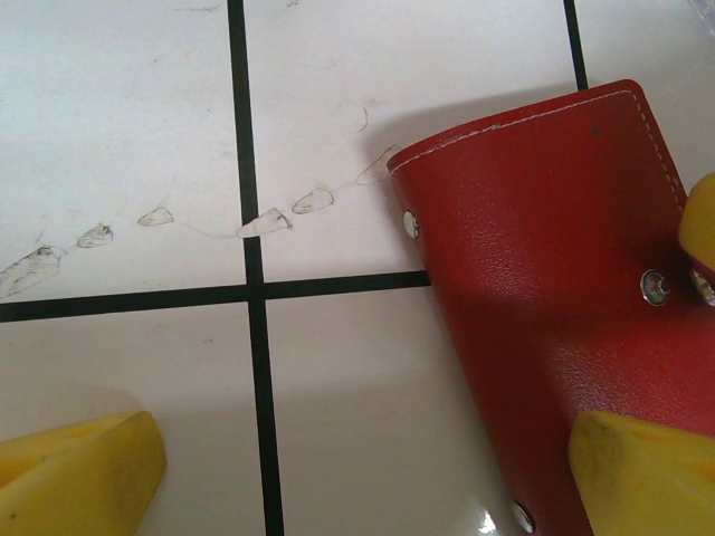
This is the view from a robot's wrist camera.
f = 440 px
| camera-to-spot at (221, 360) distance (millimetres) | 98 |
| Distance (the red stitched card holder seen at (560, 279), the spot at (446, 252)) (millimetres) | 26 |
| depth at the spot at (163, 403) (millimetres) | 94 |
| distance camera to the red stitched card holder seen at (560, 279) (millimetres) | 98 |
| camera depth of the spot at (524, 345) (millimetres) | 95 |
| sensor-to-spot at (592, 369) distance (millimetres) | 96 |
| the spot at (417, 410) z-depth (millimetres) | 107 |
